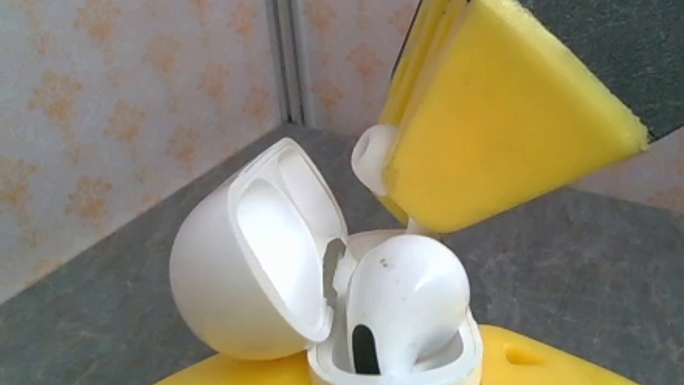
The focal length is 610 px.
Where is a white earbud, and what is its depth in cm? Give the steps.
Pixel: (408, 287)
Edge pixels: (348, 305), (467, 305)
Apparent size = 467 - 348 = 119 px
Actual size ≈ 1.5 cm
Distance from the camera = focal length * actual size / apparent size = 610 * 1.5 / 119 = 7.7 cm
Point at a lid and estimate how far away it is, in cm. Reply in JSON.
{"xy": [247, 263], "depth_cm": 6.1}
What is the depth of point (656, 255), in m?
0.602
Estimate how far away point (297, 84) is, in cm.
92.1
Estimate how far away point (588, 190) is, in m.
0.767
